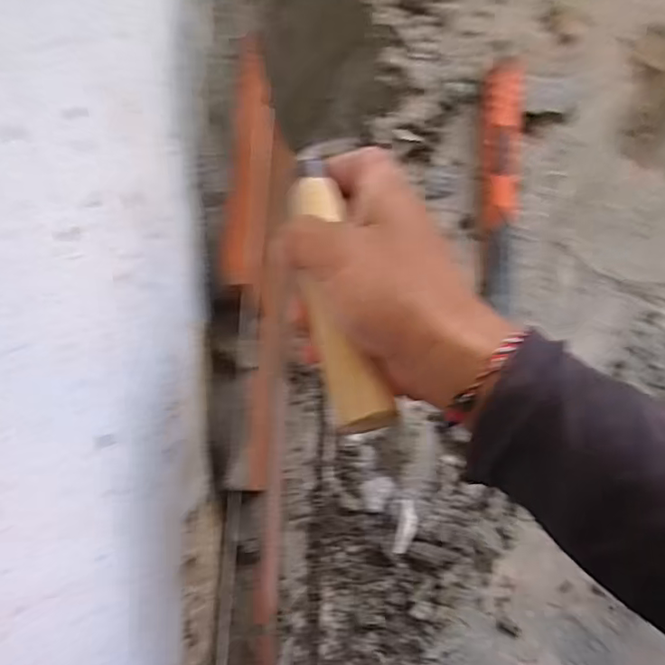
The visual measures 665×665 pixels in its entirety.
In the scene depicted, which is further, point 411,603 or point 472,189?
point 472,189

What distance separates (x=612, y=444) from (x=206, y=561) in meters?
0.305

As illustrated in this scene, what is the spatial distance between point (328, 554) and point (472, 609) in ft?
0.465

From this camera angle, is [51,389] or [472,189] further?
[472,189]

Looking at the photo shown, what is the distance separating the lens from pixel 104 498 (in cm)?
26.2

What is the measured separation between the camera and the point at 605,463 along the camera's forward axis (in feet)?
0.702

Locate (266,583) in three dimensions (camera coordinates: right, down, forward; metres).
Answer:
(-0.057, 0.222, 0.468)

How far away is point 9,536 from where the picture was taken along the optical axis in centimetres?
19.5

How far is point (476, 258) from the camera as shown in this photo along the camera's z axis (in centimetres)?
58.4

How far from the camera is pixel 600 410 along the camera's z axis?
220mm

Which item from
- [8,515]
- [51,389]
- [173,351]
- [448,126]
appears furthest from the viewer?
[448,126]

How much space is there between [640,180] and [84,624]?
2.019 ft

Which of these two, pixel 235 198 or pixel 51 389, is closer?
pixel 51 389

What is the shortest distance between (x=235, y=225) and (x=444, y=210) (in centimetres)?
28.4

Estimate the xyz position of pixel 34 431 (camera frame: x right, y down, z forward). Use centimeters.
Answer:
(-11.1, 3.9, 21.4)

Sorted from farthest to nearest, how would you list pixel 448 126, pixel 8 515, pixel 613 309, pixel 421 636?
pixel 448 126
pixel 613 309
pixel 421 636
pixel 8 515

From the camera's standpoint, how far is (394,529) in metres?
0.503

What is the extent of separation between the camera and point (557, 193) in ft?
1.969

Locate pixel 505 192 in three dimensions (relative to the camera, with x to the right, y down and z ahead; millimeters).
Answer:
(165, -123, 578)

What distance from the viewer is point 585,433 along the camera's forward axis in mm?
218

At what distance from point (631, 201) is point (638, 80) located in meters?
0.121

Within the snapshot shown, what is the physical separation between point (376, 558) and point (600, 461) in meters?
0.331

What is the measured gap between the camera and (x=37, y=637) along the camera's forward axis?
20.3 centimetres
